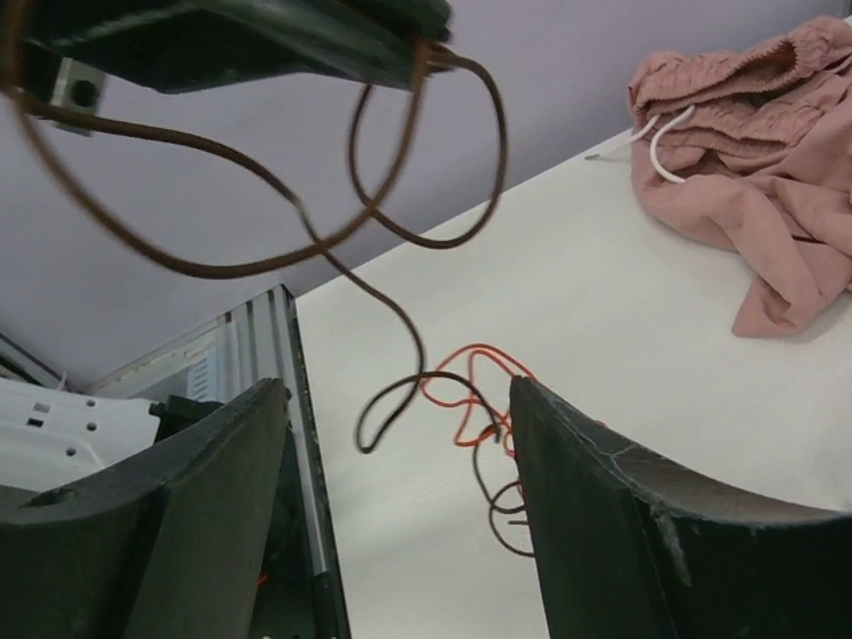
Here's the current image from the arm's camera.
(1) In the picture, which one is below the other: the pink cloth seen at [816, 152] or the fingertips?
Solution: the fingertips
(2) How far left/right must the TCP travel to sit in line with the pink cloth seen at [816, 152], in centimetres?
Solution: right 30 centimetres
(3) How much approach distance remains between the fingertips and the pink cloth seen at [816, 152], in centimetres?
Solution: 28 centimetres
